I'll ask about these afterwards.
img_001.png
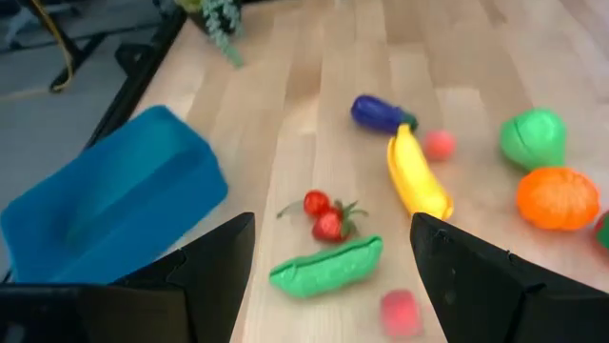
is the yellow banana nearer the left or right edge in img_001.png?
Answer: right
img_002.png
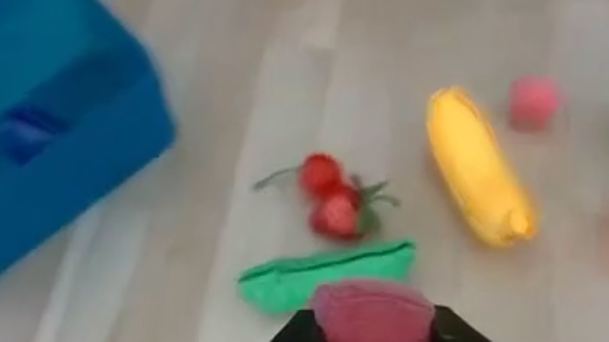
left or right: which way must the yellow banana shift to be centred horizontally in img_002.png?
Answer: left
